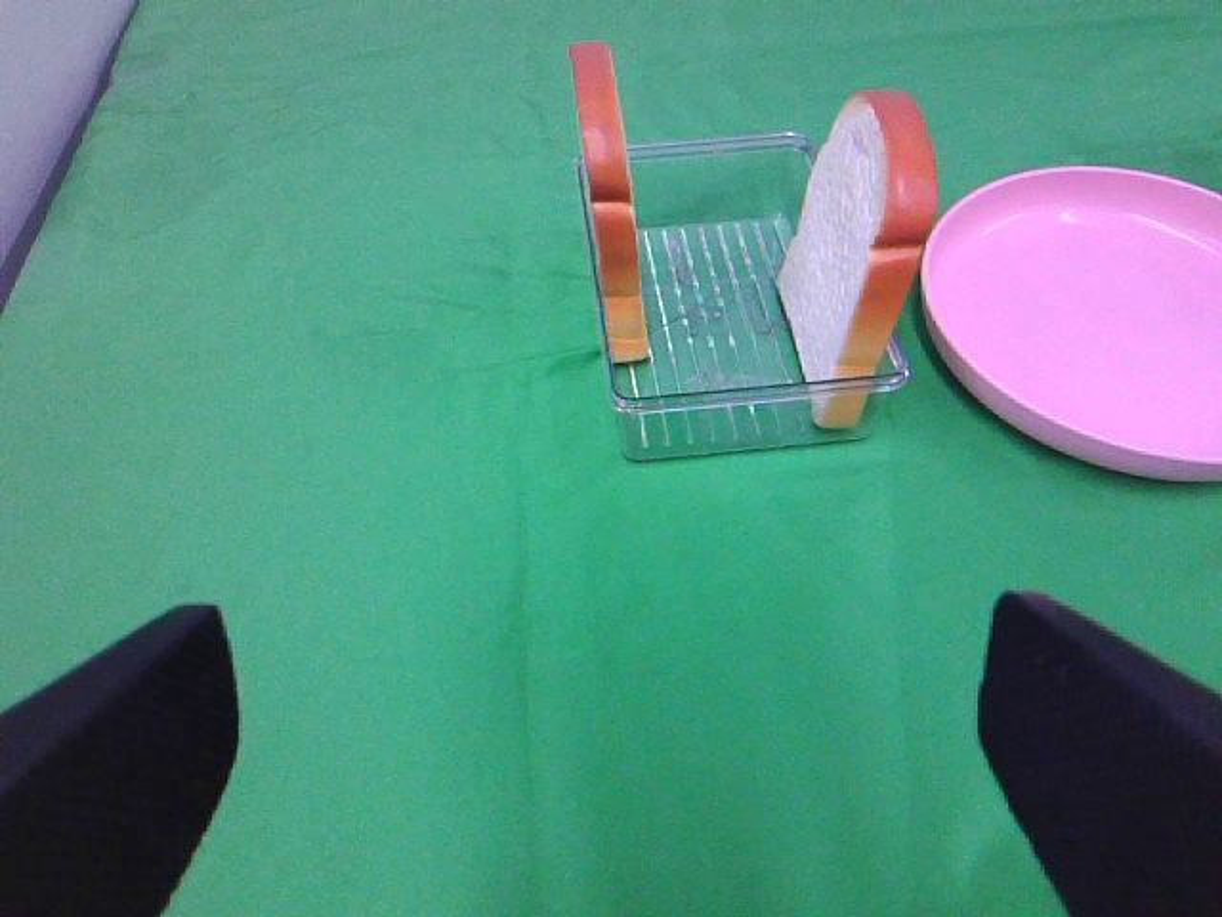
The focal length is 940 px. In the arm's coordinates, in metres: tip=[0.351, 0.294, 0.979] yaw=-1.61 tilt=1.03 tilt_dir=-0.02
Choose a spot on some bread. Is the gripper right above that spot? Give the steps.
Bread: pixel (858, 249)
Going straight down, the gripper lands: below the picture
Gap right in the picture ≈ 0.103 m
Gap up in the picture ≈ 0.246 m
Picture right, in the arm's axes = (cos(yaw), sin(yaw)) = (cos(-1.61), sin(-1.61)) = (-0.039, -0.999)
Picture up, in the arm's axes = (-sin(yaw), cos(yaw)) = (0.999, -0.039)
Move = gap right × picture right + gap up × picture up = 0.103 × (-0.039, -0.999) + 0.246 × (0.999, -0.039) = (0.242, -0.112) m
Goal = tip + move = (0.351, 0.294) + (0.242, -0.112) = (0.593, 0.182) m
Distance to move = √(0.242² + (-0.112)²) = 0.267 m
Lined up (within 0.02 m)? 0.267 ≥ 0.02, so no
